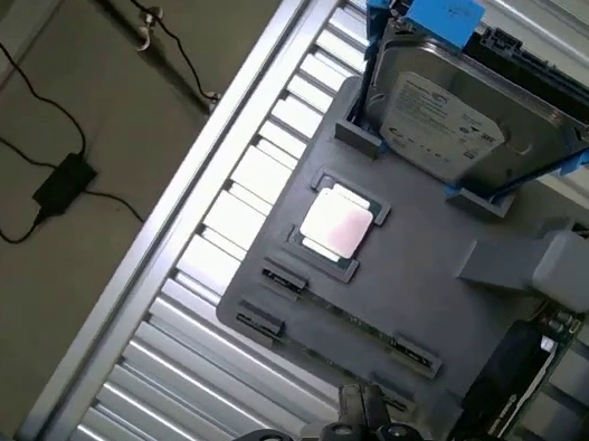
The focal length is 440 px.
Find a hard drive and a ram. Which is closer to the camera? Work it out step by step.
Hard drive: at (469, 111), depth ~ 20.2 cm
Ram: at (343, 316), depth ~ 32.5 cm
Comparison: 20.2 < 32.5
Closer: hard drive
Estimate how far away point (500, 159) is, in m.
0.233
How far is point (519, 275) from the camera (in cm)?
21.8
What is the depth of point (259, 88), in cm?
33.0
